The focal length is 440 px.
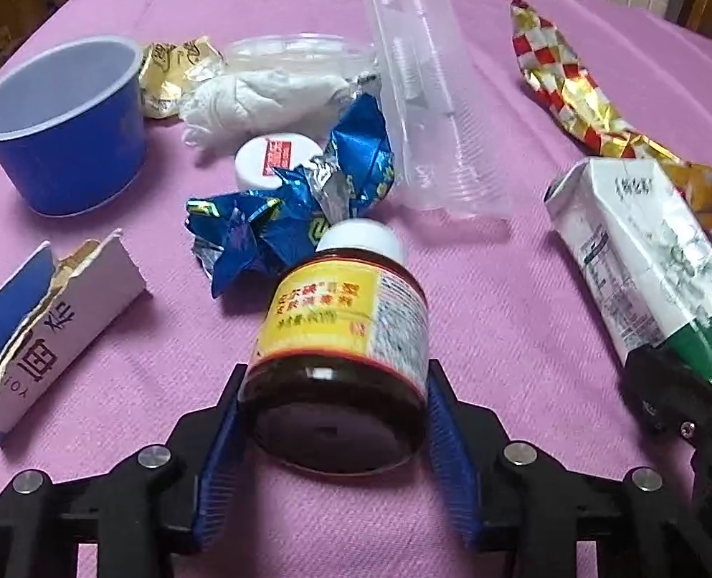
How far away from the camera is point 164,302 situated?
13.8 centimetres

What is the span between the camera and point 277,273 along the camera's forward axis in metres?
0.139

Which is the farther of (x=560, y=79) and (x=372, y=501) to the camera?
(x=560, y=79)

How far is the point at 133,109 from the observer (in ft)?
0.496

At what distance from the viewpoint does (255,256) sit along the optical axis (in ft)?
0.439

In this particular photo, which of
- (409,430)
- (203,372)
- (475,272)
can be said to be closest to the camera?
(409,430)

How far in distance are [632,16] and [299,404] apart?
0.721 m

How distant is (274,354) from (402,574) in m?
0.068

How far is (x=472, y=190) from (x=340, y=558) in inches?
5.69

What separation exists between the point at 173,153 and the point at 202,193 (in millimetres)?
34

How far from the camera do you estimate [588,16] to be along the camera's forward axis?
1.327 feet

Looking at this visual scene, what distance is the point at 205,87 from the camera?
0.584 feet

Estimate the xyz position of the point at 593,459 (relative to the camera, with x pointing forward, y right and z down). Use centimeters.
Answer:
(11.8, 7.5, 5.5)

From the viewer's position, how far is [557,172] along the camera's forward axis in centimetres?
19.8

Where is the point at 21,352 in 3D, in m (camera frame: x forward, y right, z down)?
(0.100, -0.096, 0.020)

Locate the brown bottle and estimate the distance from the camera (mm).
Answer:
(338,340), 97 mm

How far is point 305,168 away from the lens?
5.65 inches

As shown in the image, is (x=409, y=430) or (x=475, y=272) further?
(x=475, y=272)
